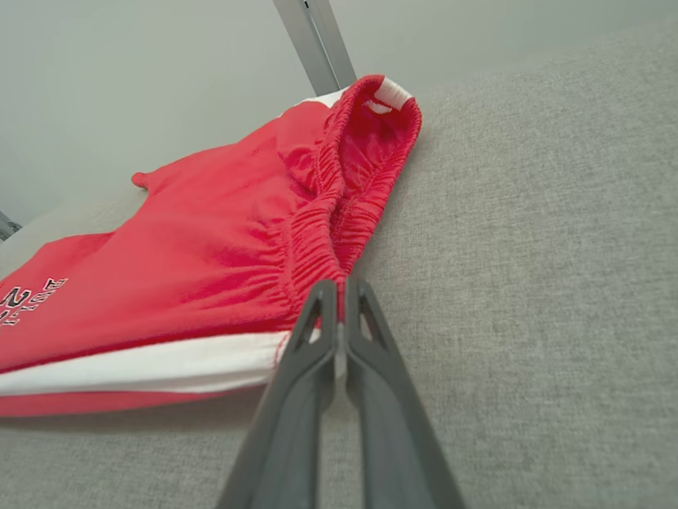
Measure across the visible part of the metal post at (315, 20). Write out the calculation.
Actual span ≈ 7.0 cm
Opposite edges: (288, 32), (333, 13)
Span in the image = √((333 − 288)² + (32 − 13)²) = 49 px
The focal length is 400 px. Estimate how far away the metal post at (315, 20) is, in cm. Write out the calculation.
Depth = focal length × actual span ÷ span in the image = 400 × 7.0 ÷ 49 = 57.1 cm
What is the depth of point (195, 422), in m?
0.17
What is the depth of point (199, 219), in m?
0.23
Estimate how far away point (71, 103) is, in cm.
75.1
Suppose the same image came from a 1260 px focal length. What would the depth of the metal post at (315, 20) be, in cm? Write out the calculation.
Depth = focal length × actual span ÷ span in the image = 1260 × 7.0 ÷ 49 = 180.0 cm
